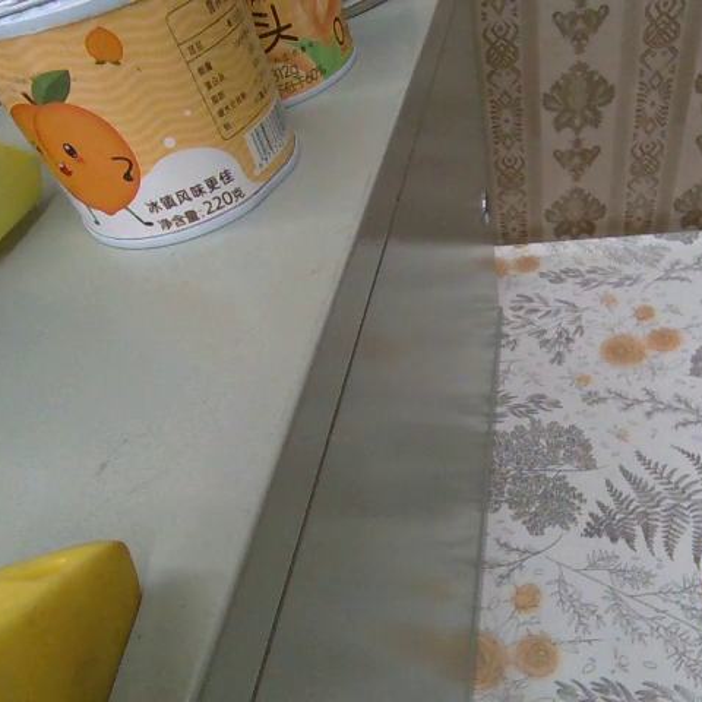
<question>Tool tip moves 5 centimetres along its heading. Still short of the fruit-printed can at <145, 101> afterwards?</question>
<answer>yes</answer>
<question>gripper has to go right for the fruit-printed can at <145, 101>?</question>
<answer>no</answer>
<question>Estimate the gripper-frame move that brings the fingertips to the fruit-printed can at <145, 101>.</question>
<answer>6.6 centimetres to the left / 6.8 centimetres up / 8.1 centimetres forward</answer>
